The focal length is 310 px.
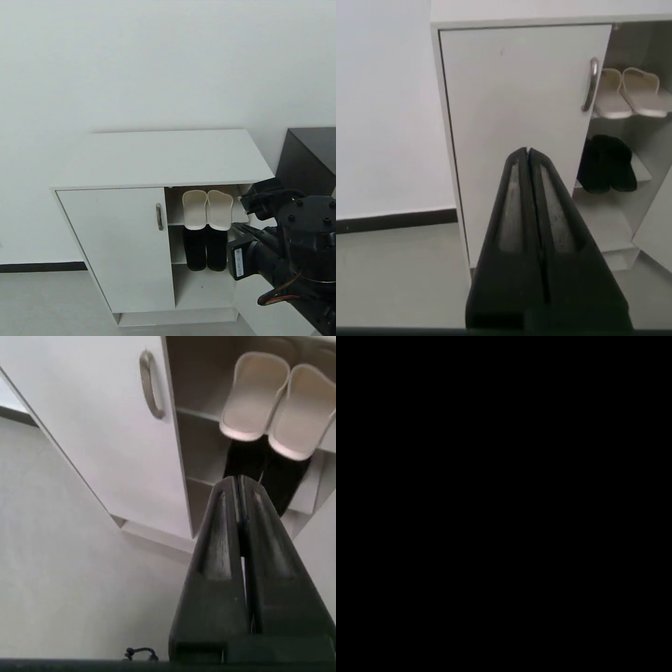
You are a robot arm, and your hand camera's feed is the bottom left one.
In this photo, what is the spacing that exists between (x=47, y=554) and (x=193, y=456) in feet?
2.063

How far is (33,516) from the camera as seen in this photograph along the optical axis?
1.153 m

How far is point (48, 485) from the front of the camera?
119.4 cm

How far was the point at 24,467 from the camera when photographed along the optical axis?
124.3 cm

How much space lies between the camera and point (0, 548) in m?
1.128

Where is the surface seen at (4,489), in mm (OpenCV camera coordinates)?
(-591, -53, 1225)

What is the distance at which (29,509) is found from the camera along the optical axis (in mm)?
1169

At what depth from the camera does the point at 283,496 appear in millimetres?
638

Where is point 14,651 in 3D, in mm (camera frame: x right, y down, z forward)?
(-460, 452, 1012)

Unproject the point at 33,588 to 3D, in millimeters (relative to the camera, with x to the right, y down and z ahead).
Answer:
(-432, 276, 1074)

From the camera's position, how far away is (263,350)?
0.525 metres

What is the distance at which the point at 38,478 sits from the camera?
121.4 cm

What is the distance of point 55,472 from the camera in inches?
47.49
